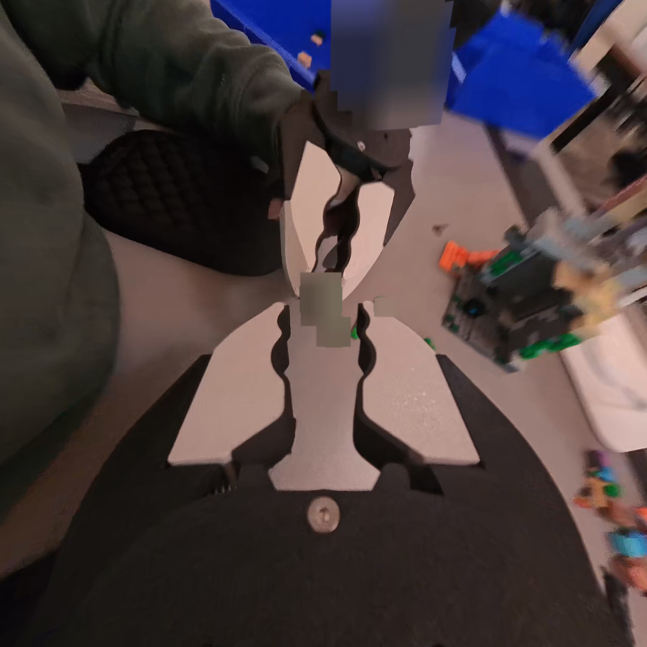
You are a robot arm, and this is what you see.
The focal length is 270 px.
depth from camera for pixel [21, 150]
14.4 cm.
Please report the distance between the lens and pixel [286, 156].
15.7 cm.
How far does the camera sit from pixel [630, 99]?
139.3 cm.
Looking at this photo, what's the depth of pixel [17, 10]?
19.7 cm.
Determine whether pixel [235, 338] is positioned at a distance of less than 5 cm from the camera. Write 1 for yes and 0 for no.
0
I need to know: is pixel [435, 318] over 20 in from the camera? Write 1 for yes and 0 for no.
0
